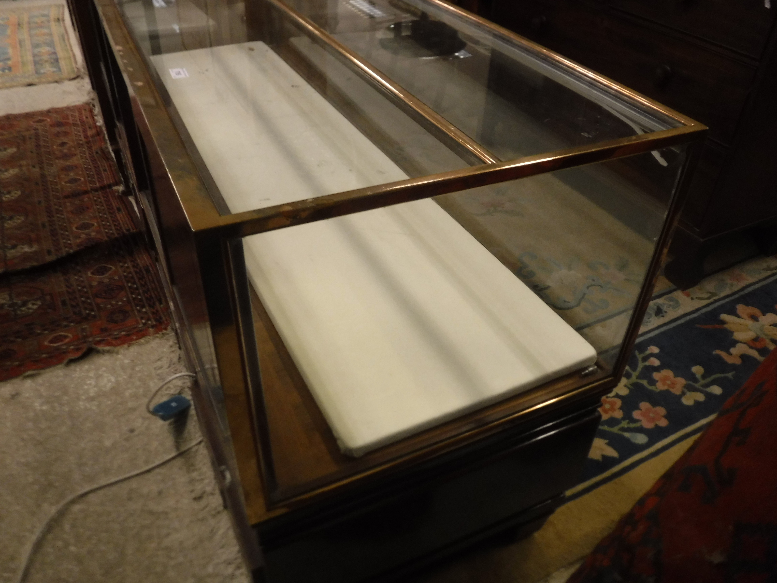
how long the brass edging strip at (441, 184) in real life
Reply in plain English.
Roughly 503 millimeters.
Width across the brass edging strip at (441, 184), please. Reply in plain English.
Best guess: 19 millimeters.
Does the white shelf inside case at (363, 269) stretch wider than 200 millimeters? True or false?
True
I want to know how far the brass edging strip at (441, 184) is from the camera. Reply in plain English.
It's about 885 millimeters away.
